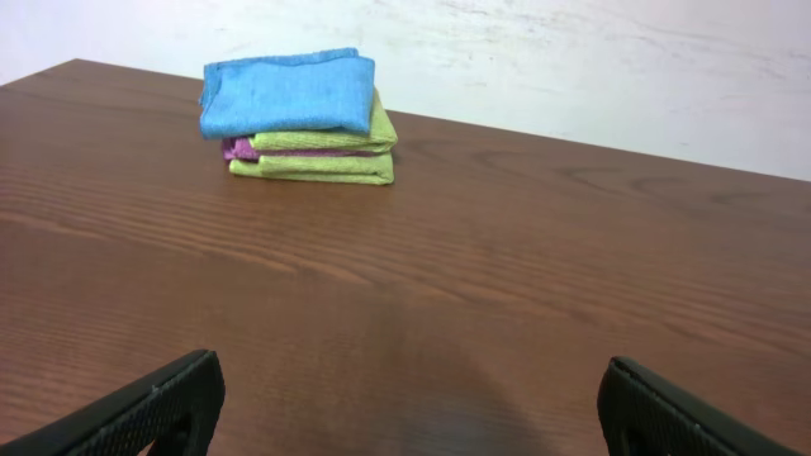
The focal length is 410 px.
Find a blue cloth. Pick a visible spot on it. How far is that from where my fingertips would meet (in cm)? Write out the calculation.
Where the fingertips would meet: at (404, 374), depth ≈ 9.5 cm
Blue cloth: at (308, 90), depth ≈ 40.9 cm
Ahead = object depth - fingertip depth = 40.9 - 9.5 = 31.4 cm
Right of the fingertips ≈ -9.8 cm
Down from the fingertips ≈ -17.2 cm
Distance = √(ahead² + right² + down²) = √(31.4² + (-9.8)² + (-17.2)²) = 37.1 cm
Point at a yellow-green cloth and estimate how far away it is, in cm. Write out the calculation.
Location: (347, 170)
Edge pixels: (232, 173), (392, 168)
Size in pixels = √((392 - 232)² + (173 - 168)²) = 160 px
Actual size ≈ 16.2 cm
Distance from the camera = focal length × actual size / size in pixels = 410 × 16.2 / 160 = 41.5 cm
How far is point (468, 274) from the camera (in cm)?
35.4
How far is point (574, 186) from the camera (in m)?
0.498
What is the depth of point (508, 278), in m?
0.356
